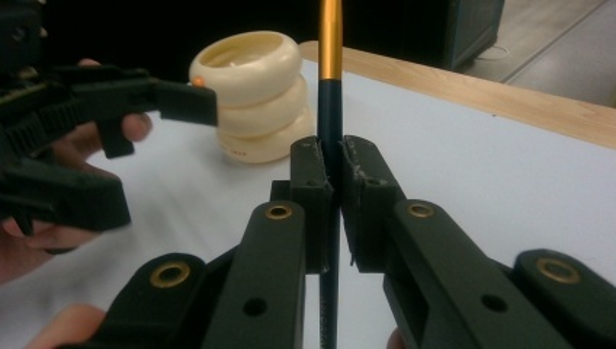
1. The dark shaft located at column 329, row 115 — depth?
about 9.0 cm
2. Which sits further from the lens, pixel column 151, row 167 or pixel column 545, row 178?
pixel column 151, row 167
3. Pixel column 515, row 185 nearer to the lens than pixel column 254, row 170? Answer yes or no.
yes
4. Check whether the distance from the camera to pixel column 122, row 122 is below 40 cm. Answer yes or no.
yes
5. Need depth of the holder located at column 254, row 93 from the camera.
about 26.0 cm
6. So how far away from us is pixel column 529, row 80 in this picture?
about 165.8 cm
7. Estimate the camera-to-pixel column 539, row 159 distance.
about 25.8 cm
